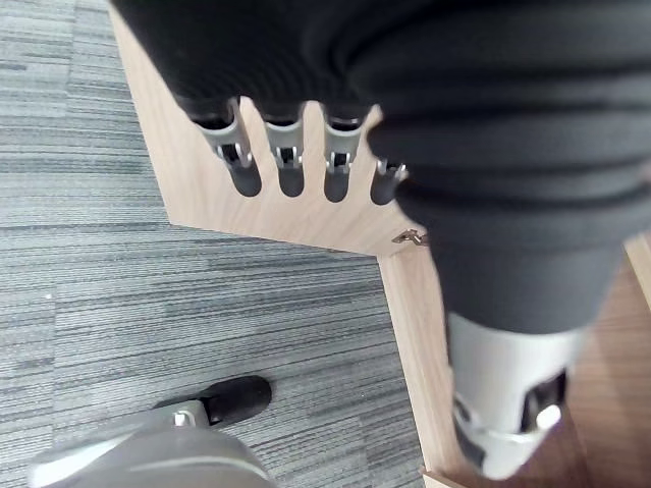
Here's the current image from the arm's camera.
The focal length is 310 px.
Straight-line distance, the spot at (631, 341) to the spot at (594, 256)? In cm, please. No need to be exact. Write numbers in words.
forty-one centimetres
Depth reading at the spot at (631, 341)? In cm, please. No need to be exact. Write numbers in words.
thirty-two centimetres
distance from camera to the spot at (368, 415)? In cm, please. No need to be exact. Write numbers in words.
fifty-eight centimetres
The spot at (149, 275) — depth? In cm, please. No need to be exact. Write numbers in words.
fifty-four centimetres
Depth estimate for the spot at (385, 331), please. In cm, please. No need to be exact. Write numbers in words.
sixty-five centimetres
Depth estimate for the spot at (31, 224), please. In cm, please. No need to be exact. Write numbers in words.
fifty-one centimetres
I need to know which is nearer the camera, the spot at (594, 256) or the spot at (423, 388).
the spot at (594, 256)
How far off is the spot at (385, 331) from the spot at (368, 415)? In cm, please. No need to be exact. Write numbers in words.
sixteen centimetres
